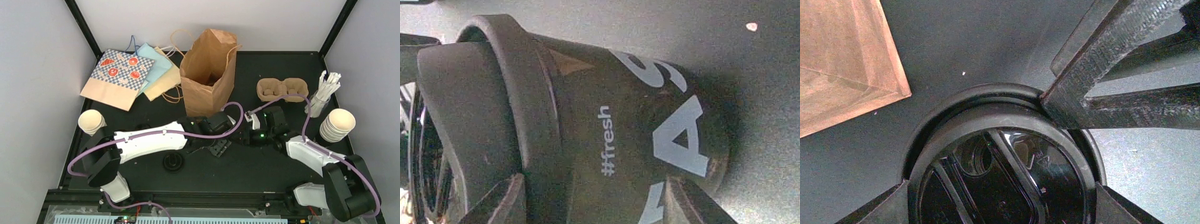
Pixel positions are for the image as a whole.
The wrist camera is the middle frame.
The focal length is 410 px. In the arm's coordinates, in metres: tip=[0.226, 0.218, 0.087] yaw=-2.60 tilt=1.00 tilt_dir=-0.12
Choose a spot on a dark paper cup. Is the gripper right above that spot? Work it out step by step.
Dark paper cup: pixel (642, 138)
Spot straight below the gripper: (597, 199)
Gap right in the picture ≈ -0.009 m (as if seen from straight overhead; perspective puts the point's pixel right of the landing spot)
Gap up in the picture ≈ 0.012 m
Picture right, in the arm's axes = (cos(yaw), sin(yaw)) = (cos(-2.60), sin(-2.60)) = (-0.857, -0.516)
Picture up, in the arm's axes = (-sin(yaw), cos(yaw)) = (0.516, -0.857)
Move = gap right × picture right + gap up × picture up = -0.009 × (-0.857, -0.516) + 0.012 × (0.516, -0.857) = (0.014, -0.006) m
Target = tip + move = (0.226, 0.218) + (0.014, -0.006) = (0.240, 0.212) m
Distance to move = √(0.014² + (-0.006)²) = 0.015 m
Lined up (within 0.02 m)? 0.015 < 0.02, so yes
